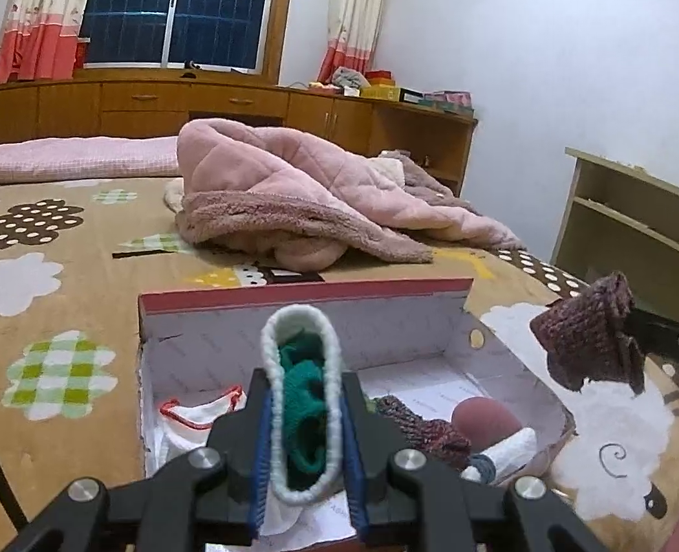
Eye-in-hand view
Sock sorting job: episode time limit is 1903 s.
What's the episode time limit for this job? 1903 s
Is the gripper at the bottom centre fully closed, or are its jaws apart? Its jaws are apart, with a rolled-up knitted item between them.
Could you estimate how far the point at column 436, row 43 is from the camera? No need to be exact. ~216 cm
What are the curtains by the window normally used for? They're for blocking light and giving privacy.
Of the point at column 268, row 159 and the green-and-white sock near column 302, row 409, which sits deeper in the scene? The point at column 268, row 159
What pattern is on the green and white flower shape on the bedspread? Checked, like gingham
